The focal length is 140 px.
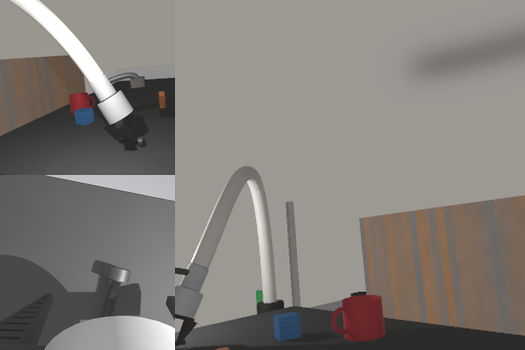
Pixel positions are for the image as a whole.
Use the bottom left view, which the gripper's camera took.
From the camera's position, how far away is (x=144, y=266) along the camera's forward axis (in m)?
0.139

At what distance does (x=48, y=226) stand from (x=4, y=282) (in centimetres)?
7.0

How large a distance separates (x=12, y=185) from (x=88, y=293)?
5.32 inches

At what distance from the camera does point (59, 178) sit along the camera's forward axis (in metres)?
0.146

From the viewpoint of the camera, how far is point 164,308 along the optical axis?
13.6 cm

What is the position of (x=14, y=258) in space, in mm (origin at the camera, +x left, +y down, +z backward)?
(72, -4, -142)

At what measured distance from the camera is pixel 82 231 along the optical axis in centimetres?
14.2

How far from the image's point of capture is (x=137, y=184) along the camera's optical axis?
38.59 inches

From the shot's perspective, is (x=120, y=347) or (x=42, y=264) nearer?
(x=120, y=347)

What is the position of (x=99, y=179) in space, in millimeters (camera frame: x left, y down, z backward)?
(-88, -592, -988)

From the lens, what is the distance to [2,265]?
0.466 feet

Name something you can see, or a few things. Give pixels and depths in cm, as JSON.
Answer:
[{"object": "bolt", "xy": [113, 288], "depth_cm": 12.3}]

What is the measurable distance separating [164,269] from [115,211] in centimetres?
7.8

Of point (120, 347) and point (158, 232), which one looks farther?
point (158, 232)

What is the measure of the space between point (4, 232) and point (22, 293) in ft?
0.210

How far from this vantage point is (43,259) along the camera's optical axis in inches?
5.57

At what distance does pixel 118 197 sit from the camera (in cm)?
14.4
